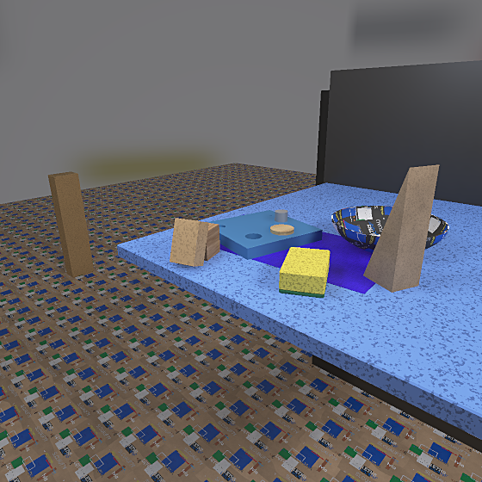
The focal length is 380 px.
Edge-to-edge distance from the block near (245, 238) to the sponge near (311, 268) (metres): 0.068 m
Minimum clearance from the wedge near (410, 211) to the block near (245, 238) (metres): 0.171 m
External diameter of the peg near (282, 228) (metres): 0.051 m
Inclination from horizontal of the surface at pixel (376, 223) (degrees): 39 degrees
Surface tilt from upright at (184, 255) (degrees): 20 degrees
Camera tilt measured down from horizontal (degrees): 21 degrees
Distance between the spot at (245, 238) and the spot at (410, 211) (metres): 0.326 m
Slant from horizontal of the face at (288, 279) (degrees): 90 degrees
